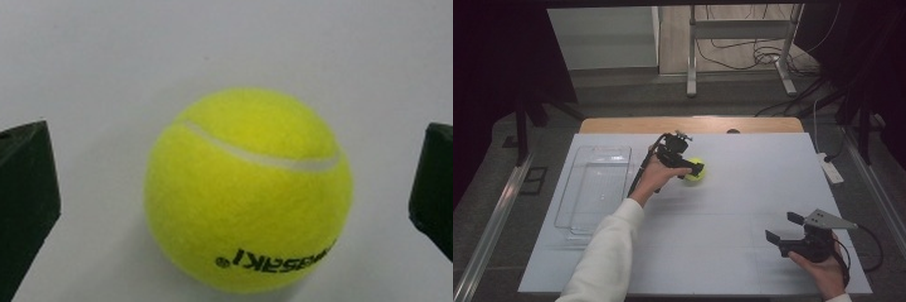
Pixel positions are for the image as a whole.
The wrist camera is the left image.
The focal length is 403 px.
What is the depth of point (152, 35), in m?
0.189
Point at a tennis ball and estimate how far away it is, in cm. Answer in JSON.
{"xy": [246, 188], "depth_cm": 10.4}
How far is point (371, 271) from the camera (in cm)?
16.3
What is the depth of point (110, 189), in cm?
16.3
